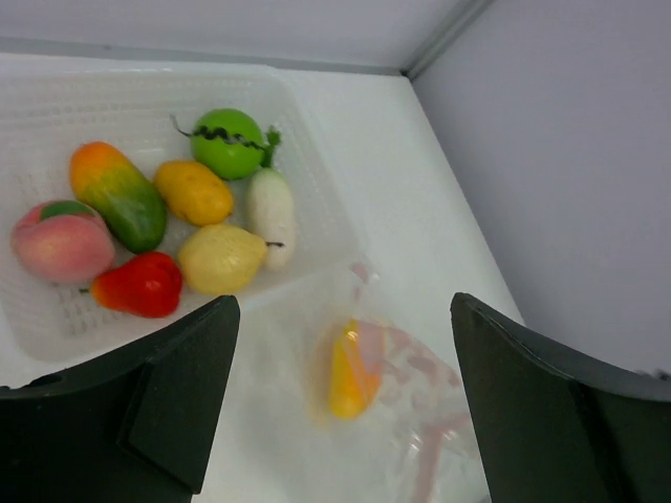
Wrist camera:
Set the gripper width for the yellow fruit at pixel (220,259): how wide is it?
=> 7.6 centimetres
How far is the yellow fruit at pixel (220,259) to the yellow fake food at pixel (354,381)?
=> 20.8 centimetres
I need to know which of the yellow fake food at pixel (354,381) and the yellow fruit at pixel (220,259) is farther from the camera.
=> the yellow fake food
